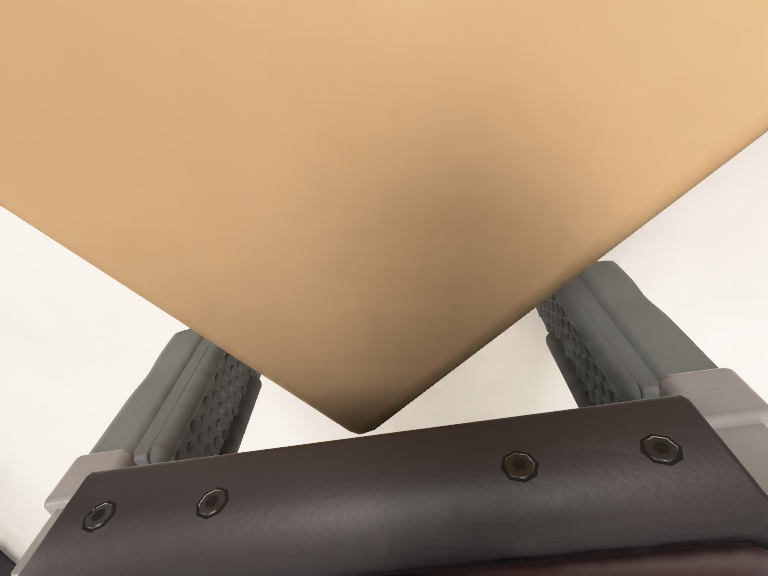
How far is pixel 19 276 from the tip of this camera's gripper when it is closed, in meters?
0.191

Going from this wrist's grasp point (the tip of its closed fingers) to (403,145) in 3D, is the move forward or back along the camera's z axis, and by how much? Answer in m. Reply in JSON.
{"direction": "back", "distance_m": 0.096}

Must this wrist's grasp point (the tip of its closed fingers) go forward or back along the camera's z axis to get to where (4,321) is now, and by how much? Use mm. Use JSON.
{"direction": "forward", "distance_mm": 82}

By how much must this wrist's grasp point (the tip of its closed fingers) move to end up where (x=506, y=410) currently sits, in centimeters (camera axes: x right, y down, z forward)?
(5.4, 5.7, 5.0)

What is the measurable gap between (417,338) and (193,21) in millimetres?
55

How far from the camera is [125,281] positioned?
0.080 metres

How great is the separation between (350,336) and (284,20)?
0.158ft

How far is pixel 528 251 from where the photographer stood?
0.206 feet

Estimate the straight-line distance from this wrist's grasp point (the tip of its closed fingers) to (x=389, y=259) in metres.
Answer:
0.086

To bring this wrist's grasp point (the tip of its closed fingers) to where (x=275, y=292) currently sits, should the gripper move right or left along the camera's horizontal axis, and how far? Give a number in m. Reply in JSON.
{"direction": "left", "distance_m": 0.021}

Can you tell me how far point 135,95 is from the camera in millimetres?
61

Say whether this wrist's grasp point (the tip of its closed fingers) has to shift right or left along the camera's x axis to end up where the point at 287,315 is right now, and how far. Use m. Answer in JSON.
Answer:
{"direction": "left", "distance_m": 0.020}

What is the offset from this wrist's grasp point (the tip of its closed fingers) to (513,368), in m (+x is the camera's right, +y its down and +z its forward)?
(0.054, 0.035, 0.036)

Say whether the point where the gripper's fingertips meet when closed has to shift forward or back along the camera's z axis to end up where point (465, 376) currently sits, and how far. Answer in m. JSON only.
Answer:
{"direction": "forward", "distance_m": 0.044}

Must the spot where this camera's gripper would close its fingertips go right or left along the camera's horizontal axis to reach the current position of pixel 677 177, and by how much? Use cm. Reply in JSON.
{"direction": "right", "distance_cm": 3.4}

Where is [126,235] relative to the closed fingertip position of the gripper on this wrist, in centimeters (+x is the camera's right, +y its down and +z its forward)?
(-4.6, -0.9, -7.9)

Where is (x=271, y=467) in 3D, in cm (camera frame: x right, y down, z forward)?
(-1.7, 2.7, 6.6)

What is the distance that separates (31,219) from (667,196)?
0.328ft

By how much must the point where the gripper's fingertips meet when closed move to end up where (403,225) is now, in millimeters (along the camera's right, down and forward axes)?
(0, -9, -89)

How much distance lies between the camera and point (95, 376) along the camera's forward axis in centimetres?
24.7
